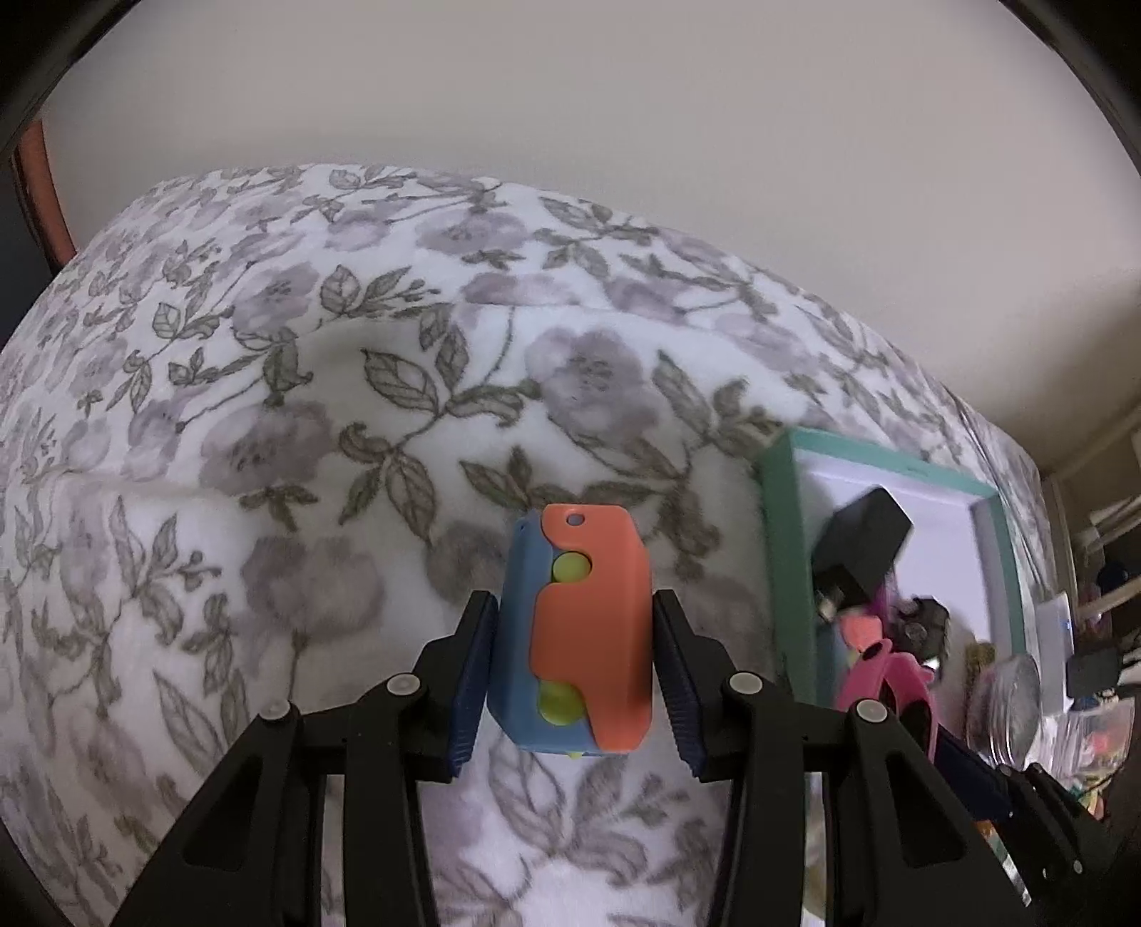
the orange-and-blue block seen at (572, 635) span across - 3.9 cm.
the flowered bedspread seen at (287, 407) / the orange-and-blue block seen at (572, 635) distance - 17.5 cm.
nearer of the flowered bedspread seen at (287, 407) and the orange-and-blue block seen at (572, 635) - The orange-and-blue block.
